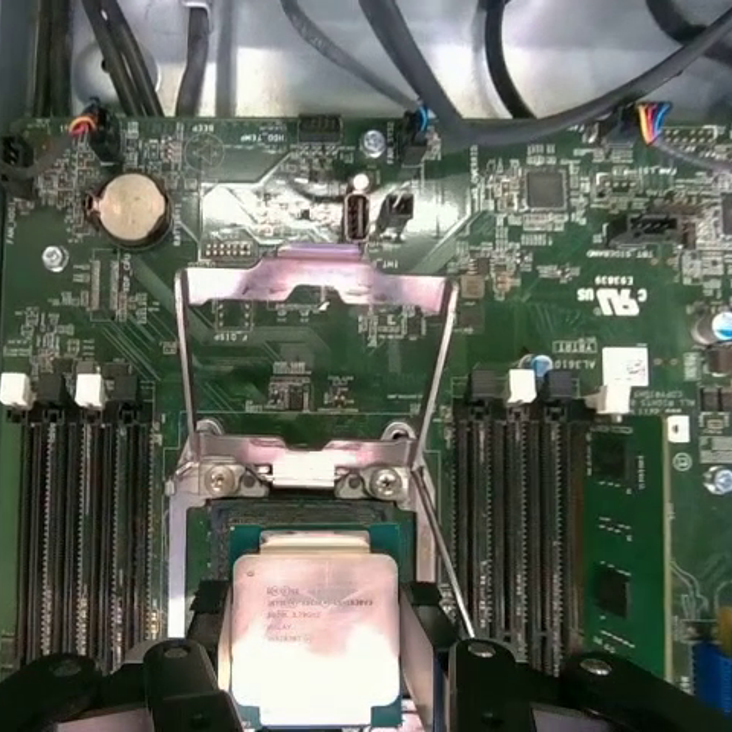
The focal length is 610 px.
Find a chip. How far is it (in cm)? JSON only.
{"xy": [545, 183], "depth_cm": 18.0}
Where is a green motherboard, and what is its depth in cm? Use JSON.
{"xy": [609, 526], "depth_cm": 15.5}
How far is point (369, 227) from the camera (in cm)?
17.7
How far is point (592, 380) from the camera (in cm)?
17.5
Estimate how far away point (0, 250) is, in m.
0.18
